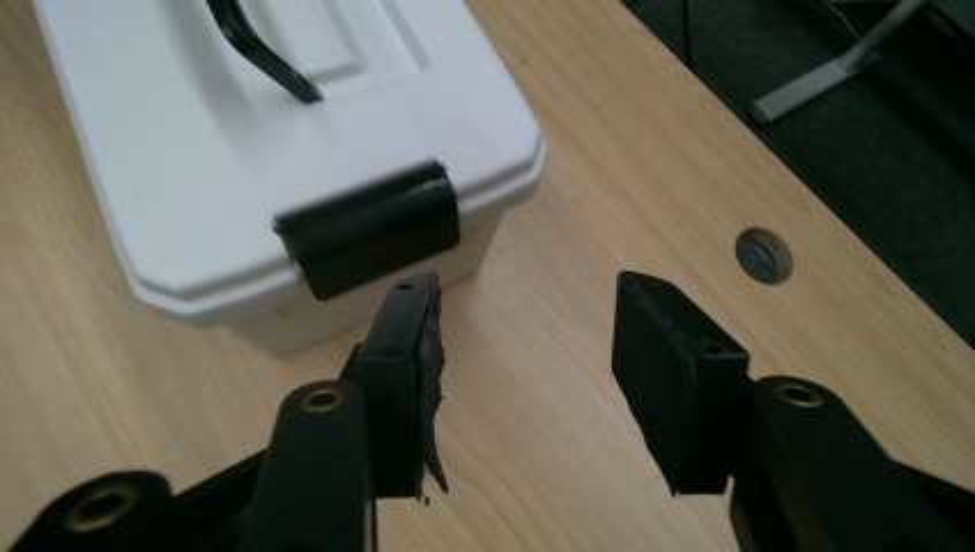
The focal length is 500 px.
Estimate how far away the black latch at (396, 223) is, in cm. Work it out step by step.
Real span ≈ 6.3 cm
Edge pixels: (294, 260), (457, 202)
Apparent span = √((457 - 294)² + (260 - 202)²) = 173 px
Distance from the camera = focal length × real span / apparent span = 500 × 6.3 / 173 = 18.2 cm
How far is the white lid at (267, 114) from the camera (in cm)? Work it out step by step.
Real span ≈ 17.2 cm
Edge pixels: (93, 173), (488, 41)
Apparent span = √((488 - 93)² + (173 - 41)²) = 416 px
Distance from the camera = focal length × real span / apparent span = 500 × 17.2 / 416 = 20.7 cm
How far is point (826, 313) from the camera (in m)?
0.376
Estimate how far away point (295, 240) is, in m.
0.174
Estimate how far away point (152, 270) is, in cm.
17.8
